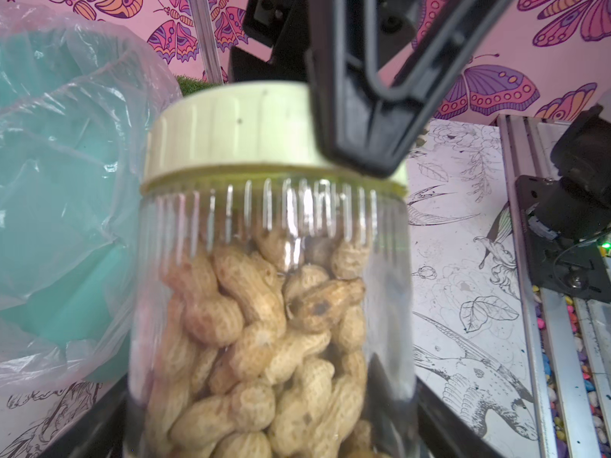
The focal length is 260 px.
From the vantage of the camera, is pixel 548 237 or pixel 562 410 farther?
pixel 548 237

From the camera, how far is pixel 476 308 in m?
0.34

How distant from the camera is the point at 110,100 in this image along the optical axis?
5.05 inches

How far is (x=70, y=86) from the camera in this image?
4.57 inches

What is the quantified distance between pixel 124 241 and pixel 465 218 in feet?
1.48

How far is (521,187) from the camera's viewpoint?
453 millimetres

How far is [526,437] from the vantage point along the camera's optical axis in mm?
263

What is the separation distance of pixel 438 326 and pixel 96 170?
0.36 meters

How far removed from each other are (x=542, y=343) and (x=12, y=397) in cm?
58.3

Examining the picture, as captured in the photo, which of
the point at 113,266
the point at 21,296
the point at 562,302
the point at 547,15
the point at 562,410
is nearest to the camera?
the point at 21,296

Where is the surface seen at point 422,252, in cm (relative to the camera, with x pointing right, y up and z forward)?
(15.8, -3.1, 38.5)

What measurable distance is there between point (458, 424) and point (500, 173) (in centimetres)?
53.3

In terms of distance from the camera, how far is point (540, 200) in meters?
0.43

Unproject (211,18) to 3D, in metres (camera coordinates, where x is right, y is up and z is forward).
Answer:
(-0.260, 0.541, 0.667)

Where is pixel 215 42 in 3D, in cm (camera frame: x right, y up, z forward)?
(-26.2, 50.5, 70.4)

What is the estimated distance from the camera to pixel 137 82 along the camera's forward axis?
0.14m

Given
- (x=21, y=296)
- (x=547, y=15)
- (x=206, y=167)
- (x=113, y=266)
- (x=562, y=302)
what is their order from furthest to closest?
(x=547, y=15)
(x=562, y=302)
(x=113, y=266)
(x=21, y=296)
(x=206, y=167)

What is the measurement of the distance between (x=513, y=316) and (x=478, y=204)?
178mm

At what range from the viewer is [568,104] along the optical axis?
574 mm

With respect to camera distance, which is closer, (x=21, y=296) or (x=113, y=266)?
(x=21, y=296)

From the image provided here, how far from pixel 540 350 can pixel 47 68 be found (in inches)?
22.53

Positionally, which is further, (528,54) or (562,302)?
(528,54)

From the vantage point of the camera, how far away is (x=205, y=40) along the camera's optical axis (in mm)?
686
